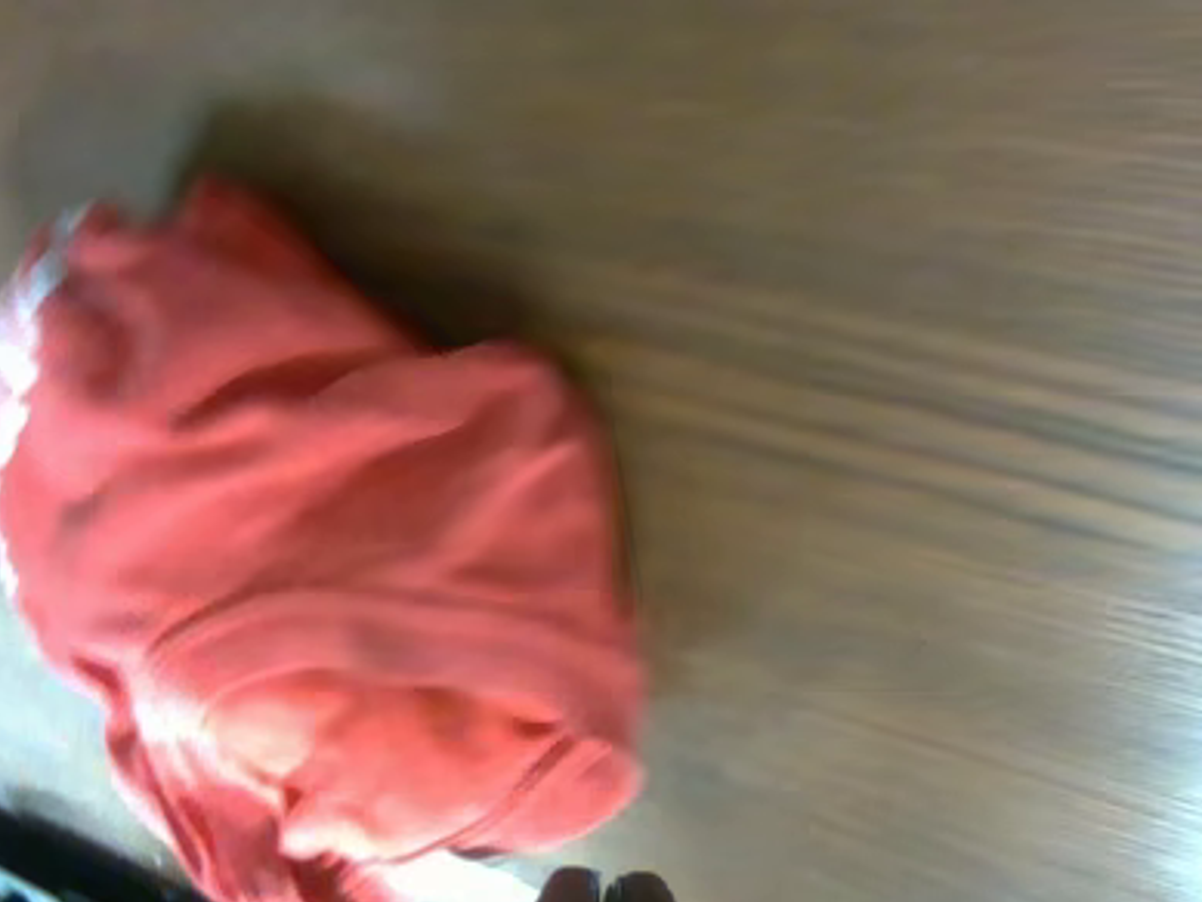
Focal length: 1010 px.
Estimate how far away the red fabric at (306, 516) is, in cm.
25.1
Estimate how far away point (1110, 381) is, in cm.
18.7
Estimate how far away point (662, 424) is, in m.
0.237
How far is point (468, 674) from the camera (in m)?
0.230
